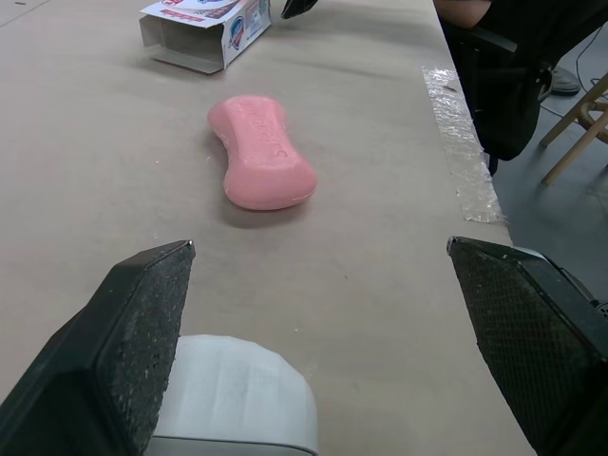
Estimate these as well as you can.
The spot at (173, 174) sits 207 mm from the camera.
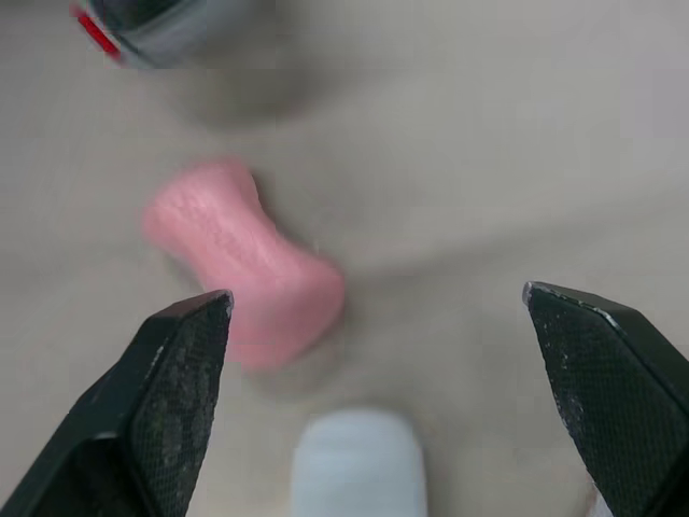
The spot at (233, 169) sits 177 mm from the camera.
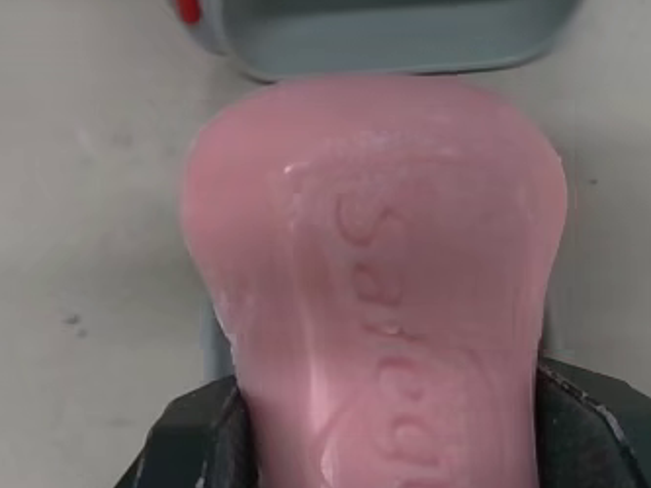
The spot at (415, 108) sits 85 mm from the camera.
